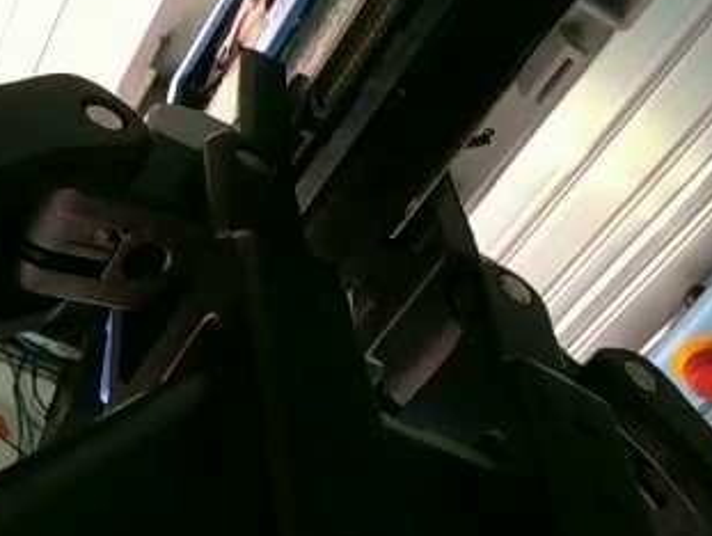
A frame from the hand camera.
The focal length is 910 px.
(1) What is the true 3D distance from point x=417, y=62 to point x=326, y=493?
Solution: About 2.9 inches.
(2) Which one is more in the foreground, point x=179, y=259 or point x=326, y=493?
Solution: Point x=326, y=493.
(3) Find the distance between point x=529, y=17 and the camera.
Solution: About 5.0 inches.
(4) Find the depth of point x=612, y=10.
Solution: About 17.2 inches.
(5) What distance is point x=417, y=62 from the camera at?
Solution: About 5.1 inches.
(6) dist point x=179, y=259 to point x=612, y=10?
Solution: About 14.7 inches.
